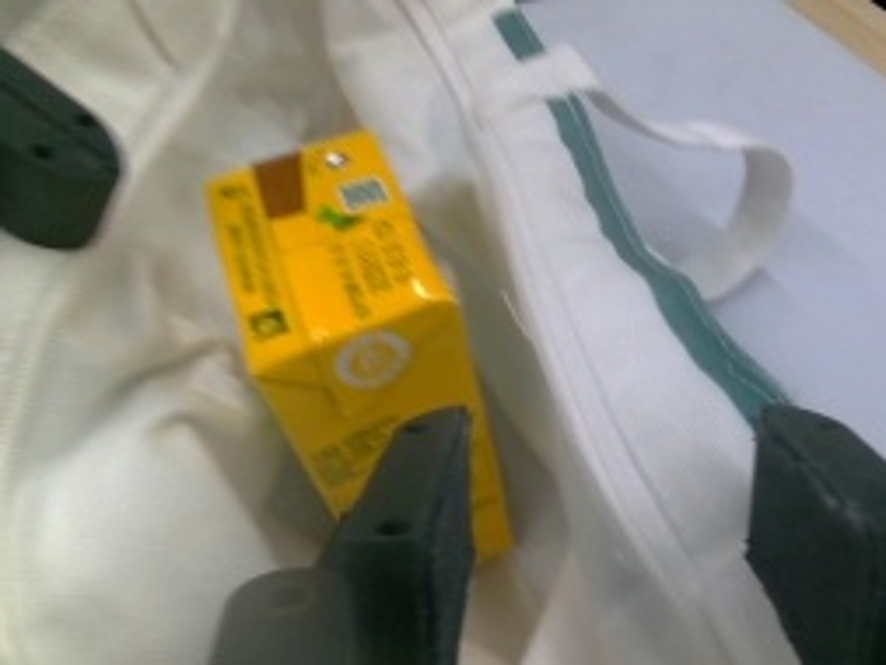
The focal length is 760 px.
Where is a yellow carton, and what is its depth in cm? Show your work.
Location: (341, 295)
Edge pixels: (260, 385), (464, 334)
Size in pixels = sqrt((464 - 260)^2 + (385 - 334)^2) = 210 px
Actual size: about 3.8 cm
Distance = focal length * actual size / size in pixels = 760 * 3.8 / 210 = 13.8 cm
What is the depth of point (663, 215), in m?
0.323
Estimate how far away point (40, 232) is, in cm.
14.4
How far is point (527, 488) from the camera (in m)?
0.234
